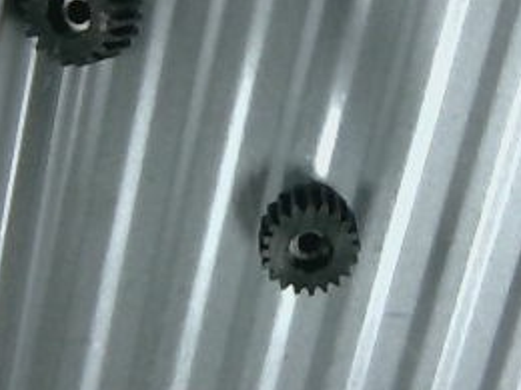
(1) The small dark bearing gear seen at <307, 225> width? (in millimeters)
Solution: That'd be about 22 millimeters.
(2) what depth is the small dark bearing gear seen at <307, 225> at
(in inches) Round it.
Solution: I'd say 8 inches.
